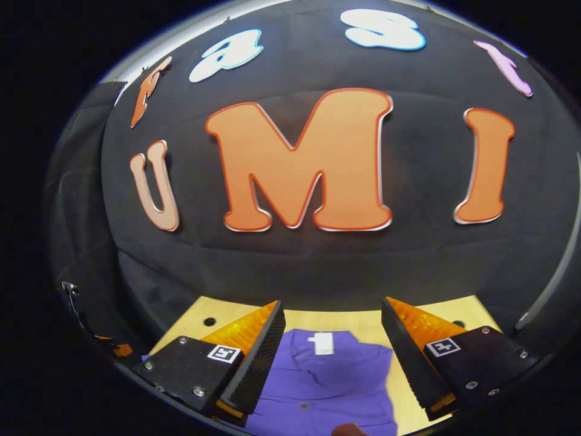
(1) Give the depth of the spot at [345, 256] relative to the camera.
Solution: 42.5 cm
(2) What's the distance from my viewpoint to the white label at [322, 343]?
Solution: 43.3 cm
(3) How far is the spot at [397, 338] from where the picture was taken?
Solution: 8.1 cm
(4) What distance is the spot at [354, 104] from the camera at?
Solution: 27.3 cm
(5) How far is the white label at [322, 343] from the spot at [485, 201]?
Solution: 59.3 cm
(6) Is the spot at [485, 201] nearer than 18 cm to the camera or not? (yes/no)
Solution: no
